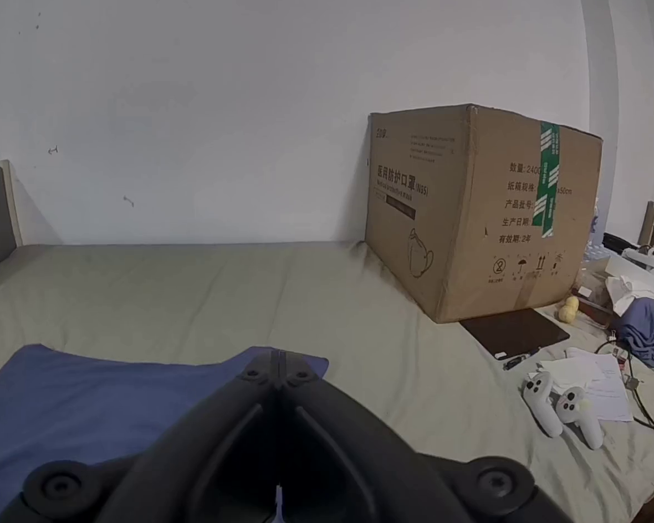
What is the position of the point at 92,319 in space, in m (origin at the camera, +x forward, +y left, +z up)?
(0.594, 0.539, -0.154)

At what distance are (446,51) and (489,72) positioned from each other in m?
0.236

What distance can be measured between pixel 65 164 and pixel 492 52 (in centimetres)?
186.5

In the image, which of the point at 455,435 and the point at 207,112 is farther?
the point at 207,112

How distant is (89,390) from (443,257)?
76.9 centimetres

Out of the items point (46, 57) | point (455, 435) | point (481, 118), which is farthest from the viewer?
point (46, 57)

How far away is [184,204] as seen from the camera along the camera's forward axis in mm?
1076

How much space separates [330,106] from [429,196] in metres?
0.550

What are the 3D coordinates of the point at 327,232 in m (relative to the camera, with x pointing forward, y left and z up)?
(1.246, -0.004, 0.112)

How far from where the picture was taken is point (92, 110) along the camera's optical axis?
850 mm

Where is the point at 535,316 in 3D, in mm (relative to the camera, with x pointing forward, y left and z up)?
(758, -579, -163)

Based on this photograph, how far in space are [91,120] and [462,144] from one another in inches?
48.14

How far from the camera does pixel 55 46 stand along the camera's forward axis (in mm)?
693

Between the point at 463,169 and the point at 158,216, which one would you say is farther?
the point at 158,216

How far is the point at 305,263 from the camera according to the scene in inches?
40.07

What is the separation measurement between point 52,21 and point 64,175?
66.2cm

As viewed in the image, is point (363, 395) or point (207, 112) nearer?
point (363, 395)

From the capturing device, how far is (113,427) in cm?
36.3

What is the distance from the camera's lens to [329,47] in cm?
96.2

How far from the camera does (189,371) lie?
50.4 centimetres

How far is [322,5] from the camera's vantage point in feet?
2.916

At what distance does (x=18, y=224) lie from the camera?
918mm

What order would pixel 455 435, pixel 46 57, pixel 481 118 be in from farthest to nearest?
pixel 46 57 → pixel 481 118 → pixel 455 435
